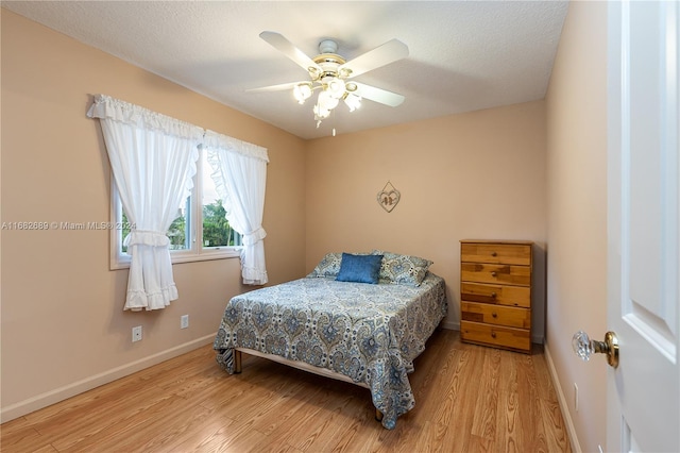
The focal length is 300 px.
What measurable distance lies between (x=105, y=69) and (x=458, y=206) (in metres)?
3.56

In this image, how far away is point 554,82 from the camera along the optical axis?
2412 millimetres

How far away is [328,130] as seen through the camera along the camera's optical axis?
415 cm

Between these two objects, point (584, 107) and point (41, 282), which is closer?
point (584, 107)

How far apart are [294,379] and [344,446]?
858 millimetres

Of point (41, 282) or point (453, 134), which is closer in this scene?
point (41, 282)

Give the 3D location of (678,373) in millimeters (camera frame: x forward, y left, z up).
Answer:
(410, -460, -200)

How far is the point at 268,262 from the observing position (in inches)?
152

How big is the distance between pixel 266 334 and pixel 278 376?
43 cm

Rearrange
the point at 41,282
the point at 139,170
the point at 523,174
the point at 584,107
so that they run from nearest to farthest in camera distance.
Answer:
the point at 584,107 → the point at 41,282 → the point at 139,170 → the point at 523,174

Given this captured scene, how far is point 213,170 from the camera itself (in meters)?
3.18

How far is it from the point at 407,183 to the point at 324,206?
1274 millimetres

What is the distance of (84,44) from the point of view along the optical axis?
2.21m

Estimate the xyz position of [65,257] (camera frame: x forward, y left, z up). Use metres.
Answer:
(2.11, 1.93, -0.22)

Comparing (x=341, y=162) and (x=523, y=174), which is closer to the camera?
(x=523, y=174)

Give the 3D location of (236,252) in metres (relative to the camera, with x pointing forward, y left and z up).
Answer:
(3.46, 1.19, -0.30)

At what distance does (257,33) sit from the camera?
6.85 ft

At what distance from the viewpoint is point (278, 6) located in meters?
1.84

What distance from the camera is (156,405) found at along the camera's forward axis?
6.75 feet

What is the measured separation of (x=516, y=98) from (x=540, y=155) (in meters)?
0.64

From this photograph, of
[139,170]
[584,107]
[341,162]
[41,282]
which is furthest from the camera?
[341,162]

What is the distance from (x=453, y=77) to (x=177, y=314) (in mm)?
3330

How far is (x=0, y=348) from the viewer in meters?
1.84
